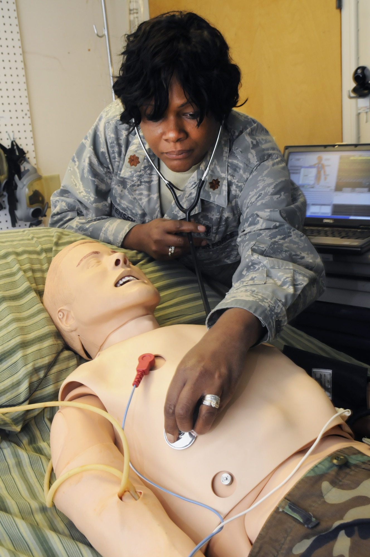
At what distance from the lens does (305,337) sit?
1449mm

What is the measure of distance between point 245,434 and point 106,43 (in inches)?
101

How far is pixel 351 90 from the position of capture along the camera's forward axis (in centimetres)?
205

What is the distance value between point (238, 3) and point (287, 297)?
2149 millimetres

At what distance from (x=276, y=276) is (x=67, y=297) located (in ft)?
1.58

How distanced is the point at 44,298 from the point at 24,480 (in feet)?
1.45

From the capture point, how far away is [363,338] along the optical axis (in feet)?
5.26

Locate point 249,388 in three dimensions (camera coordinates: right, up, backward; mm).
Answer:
(115, -196, -801)

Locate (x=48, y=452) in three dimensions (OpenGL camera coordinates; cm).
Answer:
(-29, -37, -95)

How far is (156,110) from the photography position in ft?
3.33

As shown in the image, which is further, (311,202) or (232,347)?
(311,202)

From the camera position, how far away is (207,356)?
0.71 meters

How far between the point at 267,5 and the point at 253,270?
1.94 m

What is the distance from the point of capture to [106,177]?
144 cm

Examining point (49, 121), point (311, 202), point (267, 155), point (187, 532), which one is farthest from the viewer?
point (49, 121)

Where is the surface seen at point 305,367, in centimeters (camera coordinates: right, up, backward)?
(28, -21, -106)

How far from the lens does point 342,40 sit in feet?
6.97

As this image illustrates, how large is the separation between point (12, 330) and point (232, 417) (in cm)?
57

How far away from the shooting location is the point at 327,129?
89.1 inches

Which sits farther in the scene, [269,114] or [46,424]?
[269,114]

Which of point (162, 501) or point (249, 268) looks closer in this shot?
point (162, 501)

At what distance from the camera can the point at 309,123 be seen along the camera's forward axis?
91.7 inches

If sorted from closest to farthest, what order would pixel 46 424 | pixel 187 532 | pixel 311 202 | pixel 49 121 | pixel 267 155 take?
1. pixel 187 532
2. pixel 46 424
3. pixel 267 155
4. pixel 311 202
5. pixel 49 121
